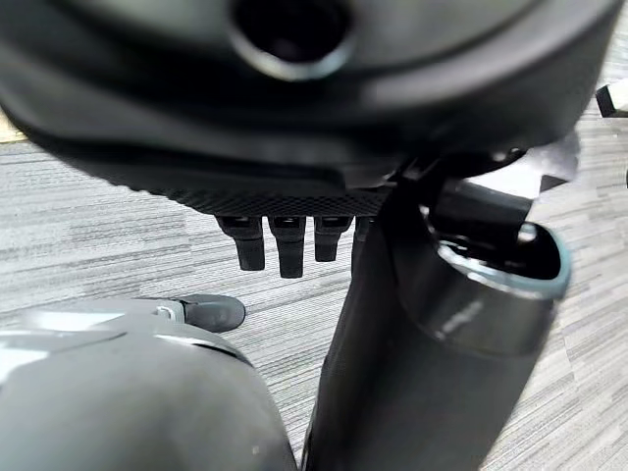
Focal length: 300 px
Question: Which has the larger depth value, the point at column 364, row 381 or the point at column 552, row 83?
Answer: the point at column 364, row 381

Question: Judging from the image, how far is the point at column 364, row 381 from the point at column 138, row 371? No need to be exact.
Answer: 113 mm

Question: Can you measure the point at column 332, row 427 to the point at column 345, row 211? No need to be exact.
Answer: 62 mm

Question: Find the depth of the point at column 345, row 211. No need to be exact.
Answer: 90 mm

